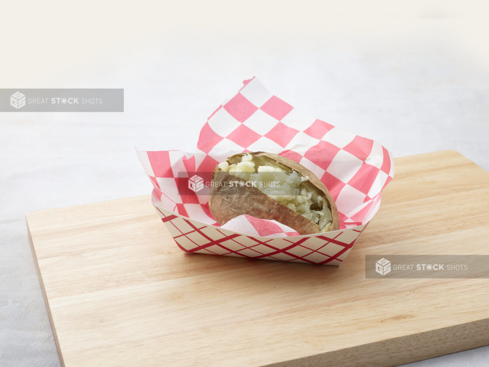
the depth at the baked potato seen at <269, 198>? The baked potato seen at <269, 198> appears at a camera distance of 26.1 in.
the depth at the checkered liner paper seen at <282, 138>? The checkered liner paper seen at <282, 138> appears at a camera distance of 30.4 in.
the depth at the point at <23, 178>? The point at <23, 178> appears at a camera distance of 37.3 in.
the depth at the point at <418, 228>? The point at <418, 228> appears at a camera distance of 28.9 in.
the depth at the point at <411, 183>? The point at <411, 183> appears at a camera distance of 31.9 in.
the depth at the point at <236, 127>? The point at <236, 127> appears at a camera distance of 30.4 in.
